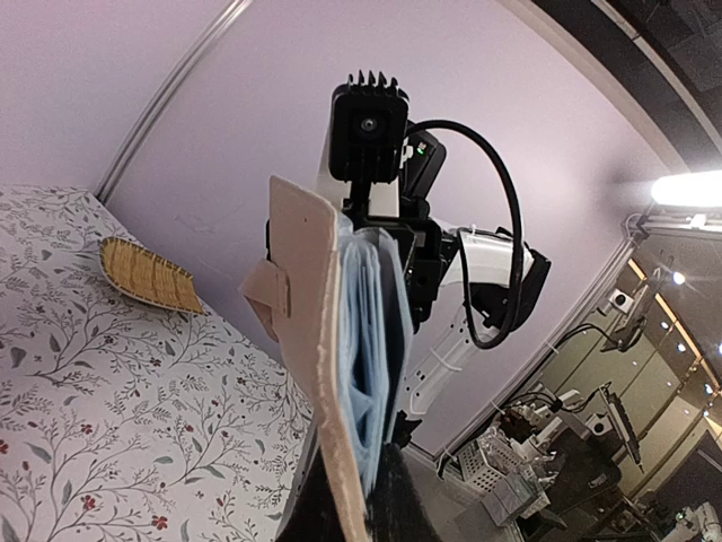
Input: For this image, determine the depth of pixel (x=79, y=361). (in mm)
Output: Somewhere near 373 millimetres.
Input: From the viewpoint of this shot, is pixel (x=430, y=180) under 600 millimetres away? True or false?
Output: true
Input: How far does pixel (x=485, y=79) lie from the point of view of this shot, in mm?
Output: Around 727 millimetres.
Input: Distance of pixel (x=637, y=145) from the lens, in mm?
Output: About 721 millimetres from the camera.
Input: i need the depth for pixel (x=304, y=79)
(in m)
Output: Roughly 0.742 metres.
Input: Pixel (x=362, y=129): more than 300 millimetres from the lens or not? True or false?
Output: false
